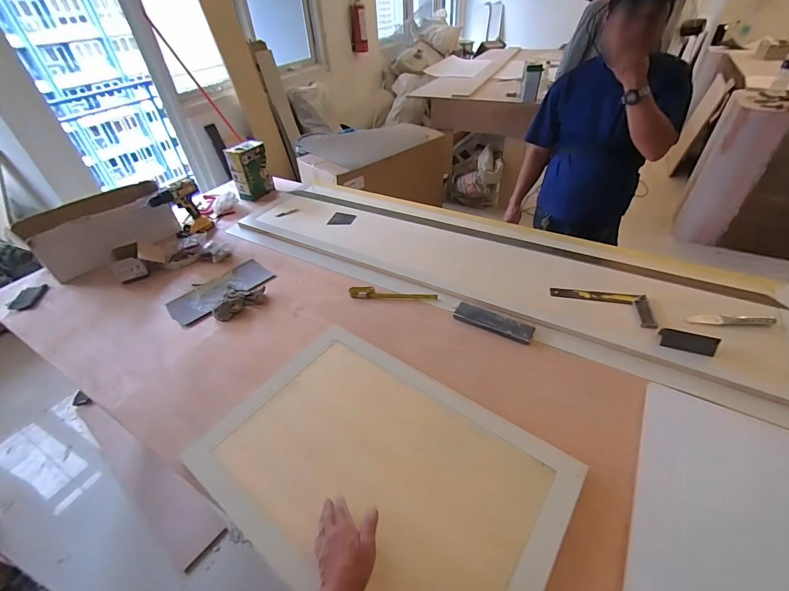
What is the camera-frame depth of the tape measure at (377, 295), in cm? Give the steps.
Edges: (349, 293), (437, 294)
Actual size parallel to the image plane ~ 27.3 cm
Size in the image = sqrt((437 - 349)**2 + (294 - 293)**2) = 88 px
Focal length ~ 360 px
Depth = focal length * actual size / size in the image = 360 * 27.3 / 88 = 111.7 cm
